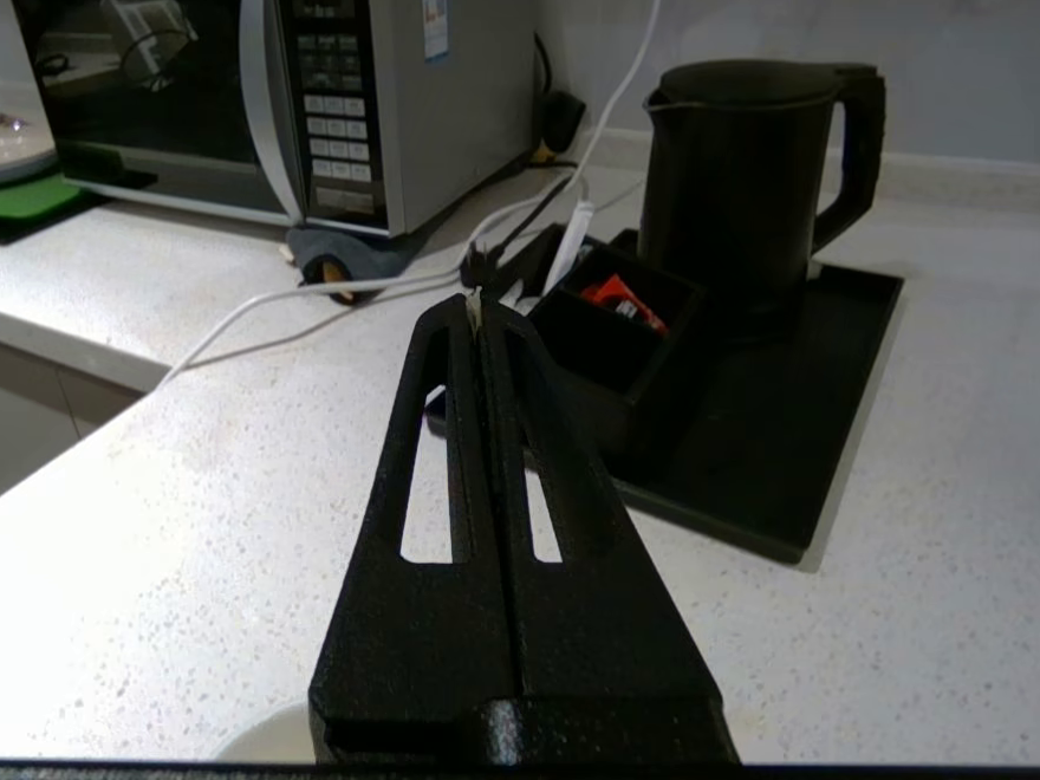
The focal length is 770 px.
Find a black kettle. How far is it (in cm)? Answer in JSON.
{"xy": [733, 228], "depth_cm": 54.5}
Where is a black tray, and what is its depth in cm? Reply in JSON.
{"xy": [739, 476], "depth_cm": 45.7}
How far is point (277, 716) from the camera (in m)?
0.248
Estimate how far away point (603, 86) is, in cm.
90.0
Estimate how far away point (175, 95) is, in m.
0.764
